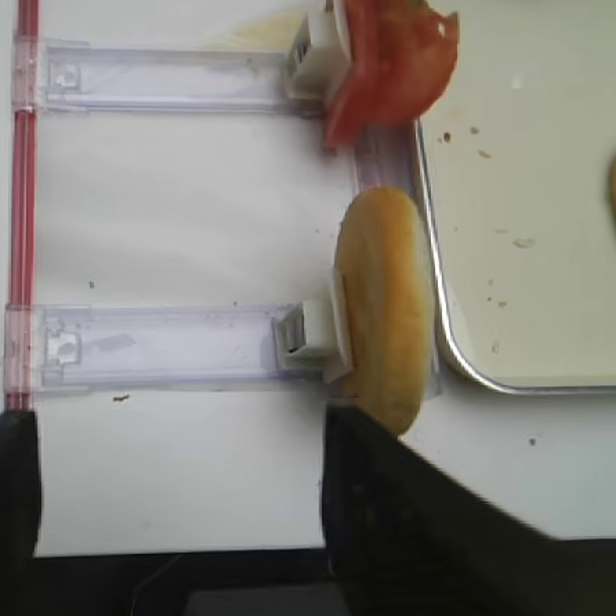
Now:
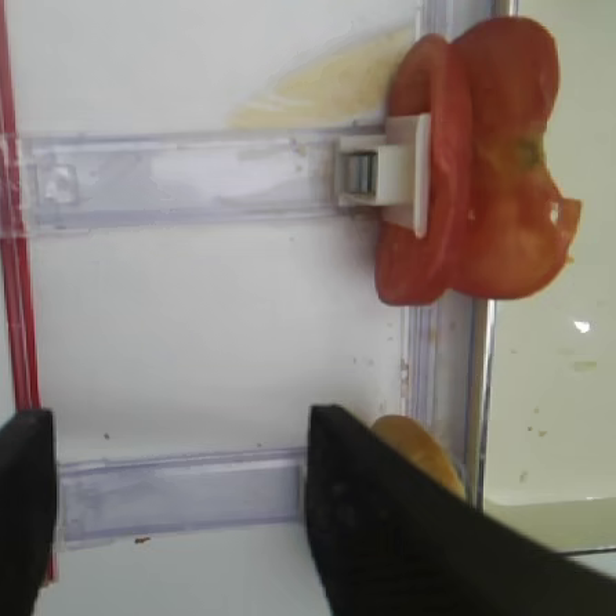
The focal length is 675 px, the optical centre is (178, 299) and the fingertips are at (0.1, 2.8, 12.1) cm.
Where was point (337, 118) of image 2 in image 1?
[281, 49]
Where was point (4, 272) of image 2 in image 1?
[15, 139]
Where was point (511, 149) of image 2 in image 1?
[404, 3]
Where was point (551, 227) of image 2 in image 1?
[442, 37]
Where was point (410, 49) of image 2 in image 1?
out of view
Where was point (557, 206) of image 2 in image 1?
[441, 23]
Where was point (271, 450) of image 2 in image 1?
[248, 308]
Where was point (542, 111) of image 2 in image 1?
out of view
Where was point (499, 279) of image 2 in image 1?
[415, 94]
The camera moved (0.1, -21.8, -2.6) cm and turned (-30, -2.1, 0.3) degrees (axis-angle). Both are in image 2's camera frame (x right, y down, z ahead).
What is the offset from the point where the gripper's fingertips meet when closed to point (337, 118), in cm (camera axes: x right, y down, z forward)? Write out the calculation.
Match in image 1: (281, 49)
Lens distortion: small
With the camera's turn undone = (281, 49) rotated by (30, 2.1, -0.3) degrees = (359, -521)
Shift in y = -521 - 118 = -639 px
Pixels from centre = -521 - 299 = -820 px
Depth = (focal length * move down - pixels from centre * move ahead) / shift = (675 * (-21.8) - (-820) * (-2.6)) / (-639) = (-14715 - 2132) / (-639) = -16847 / (-639) = 26.4 cm
Right of the camera = (x - centre x) * depth / focal length = (337 - 178) * 26.4 / 675 = 6.2 cm
Down from the camera = (y - centre y) * depth / focal length = (118 - 299) * 26.4 / 675 = -7.1 cm
From the fingertips = (right, down, depth) - fingertips = (6.2, -7.1, 26.4) - (0.1, 2.8, 12.1) = (6.1, -9.9, 14.3) cm
Between the fingers? no
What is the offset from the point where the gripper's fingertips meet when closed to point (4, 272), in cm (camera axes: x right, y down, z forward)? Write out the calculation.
Match in image 1: (15, 139)
Lens distortion: small
With the camera's turn undone = (15, 139) rotated by (30, 2.1, -0.3) degrees = (-11, -332)
Shift in y = -332 - 272 = -604 px
Pixels from centre = -332 - 299 = -631 px
Depth = (focal length * move down - pixels from centre * move ahead) / shift = (675 * (-21.8) - (-631) * (-2.6)) / (-604) = (-14715 - 1640.6) / (-604) = -16355.6 / (-604) = 27.1 cm
Right of the camera = (x - centre x) * depth / focal length = (4 - 178) * 27.1 / 675 = -7.0 cm
Down from the camera = (y - centre y) * depth / focal length = (272 - 299) * 27.1 / 675 = -1.1 cm
From the fingertips = (right, down, depth) - fingertips = (-7.0, -1.1, 27.1) - (0.1, 2.8, 12.1) = (-7.1, -3.9, 15.0) cm
Between the fingers? no
